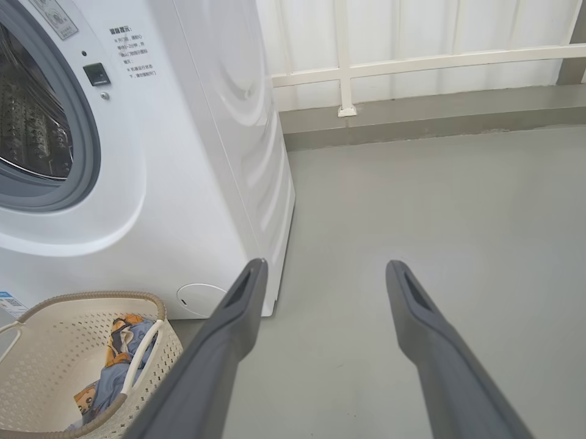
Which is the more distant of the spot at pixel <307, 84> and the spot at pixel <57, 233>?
The spot at pixel <307, 84>.
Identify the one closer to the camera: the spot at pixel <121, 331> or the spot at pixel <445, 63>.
The spot at pixel <121, 331>.
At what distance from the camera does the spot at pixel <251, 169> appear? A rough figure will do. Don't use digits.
Twenty inches.
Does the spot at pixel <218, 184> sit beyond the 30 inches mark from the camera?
No.
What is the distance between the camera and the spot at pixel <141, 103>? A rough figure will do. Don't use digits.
Thirteen inches.
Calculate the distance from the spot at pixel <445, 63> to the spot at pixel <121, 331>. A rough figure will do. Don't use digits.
Forty-six inches.
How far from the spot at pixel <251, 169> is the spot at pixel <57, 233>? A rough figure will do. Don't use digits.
Thirteen inches.
